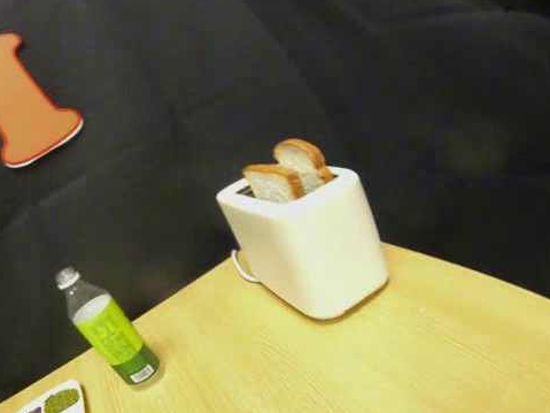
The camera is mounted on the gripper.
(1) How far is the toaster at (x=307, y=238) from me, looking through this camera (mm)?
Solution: ~399mm
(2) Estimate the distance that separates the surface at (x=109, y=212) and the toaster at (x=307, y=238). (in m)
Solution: ~0.419m
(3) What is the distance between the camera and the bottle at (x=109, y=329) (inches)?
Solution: ~15.9in
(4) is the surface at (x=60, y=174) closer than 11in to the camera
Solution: no
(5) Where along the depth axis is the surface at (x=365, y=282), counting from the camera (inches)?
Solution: ~17.5in
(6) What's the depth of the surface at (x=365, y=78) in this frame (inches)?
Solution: ~28.8in
